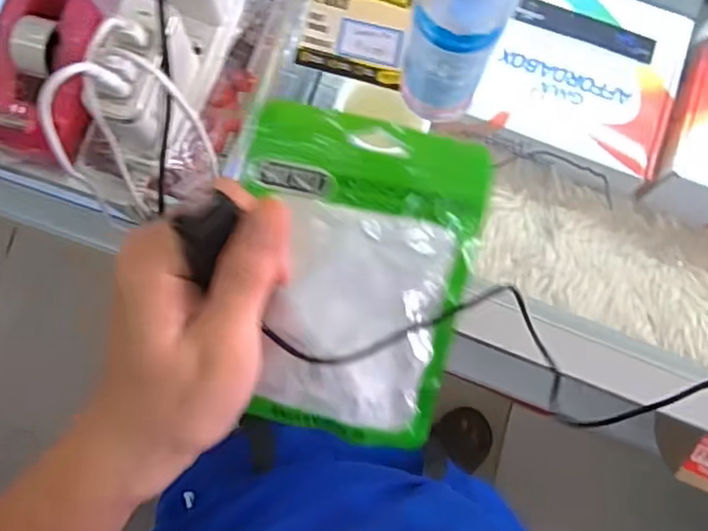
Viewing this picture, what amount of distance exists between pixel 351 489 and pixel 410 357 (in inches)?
5.47

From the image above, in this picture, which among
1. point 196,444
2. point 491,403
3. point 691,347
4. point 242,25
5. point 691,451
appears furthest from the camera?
point 491,403

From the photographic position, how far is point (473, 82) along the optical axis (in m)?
0.347

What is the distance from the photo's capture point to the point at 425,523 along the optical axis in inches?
15.46

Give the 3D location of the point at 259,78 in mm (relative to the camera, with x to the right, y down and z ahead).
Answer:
(-59, -117, 410)

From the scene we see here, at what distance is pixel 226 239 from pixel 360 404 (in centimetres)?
10.4

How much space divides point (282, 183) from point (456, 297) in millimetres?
90

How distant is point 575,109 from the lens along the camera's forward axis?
2.036 feet

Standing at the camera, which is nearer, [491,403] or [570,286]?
[570,286]

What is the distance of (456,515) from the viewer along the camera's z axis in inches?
17.37

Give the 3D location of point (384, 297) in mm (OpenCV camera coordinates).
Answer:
(13, 14, 285)

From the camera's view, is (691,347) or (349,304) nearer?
(349,304)

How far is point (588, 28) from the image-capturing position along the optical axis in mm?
641

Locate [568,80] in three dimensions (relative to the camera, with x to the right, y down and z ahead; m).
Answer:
(0.204, -0.176, 0.625)

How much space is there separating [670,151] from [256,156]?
0.466 m

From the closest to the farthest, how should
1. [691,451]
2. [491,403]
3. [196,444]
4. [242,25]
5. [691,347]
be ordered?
[196,444] < [242,25] < [691,347] < [691,451] < [491,403]

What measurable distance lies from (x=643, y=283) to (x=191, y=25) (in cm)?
46.5

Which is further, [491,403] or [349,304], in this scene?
[491,403]

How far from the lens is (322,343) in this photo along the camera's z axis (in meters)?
0.288

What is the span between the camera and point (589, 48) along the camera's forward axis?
2.079ft

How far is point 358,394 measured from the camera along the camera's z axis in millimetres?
296

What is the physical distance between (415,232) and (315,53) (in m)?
0.183

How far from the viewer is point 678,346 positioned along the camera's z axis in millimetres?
600
